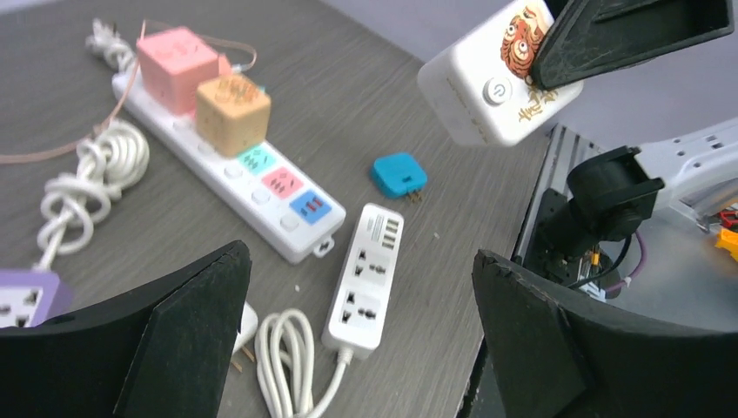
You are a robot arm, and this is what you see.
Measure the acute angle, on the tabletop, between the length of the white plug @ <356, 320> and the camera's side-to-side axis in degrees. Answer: 77°
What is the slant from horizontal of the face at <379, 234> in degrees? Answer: 0°
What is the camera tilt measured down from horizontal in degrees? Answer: 50°
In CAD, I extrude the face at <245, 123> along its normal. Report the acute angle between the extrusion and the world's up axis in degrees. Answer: 89°
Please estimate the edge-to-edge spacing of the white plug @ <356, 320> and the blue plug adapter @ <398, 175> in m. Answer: 0.049m
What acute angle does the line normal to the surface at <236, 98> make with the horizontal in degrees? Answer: 85°
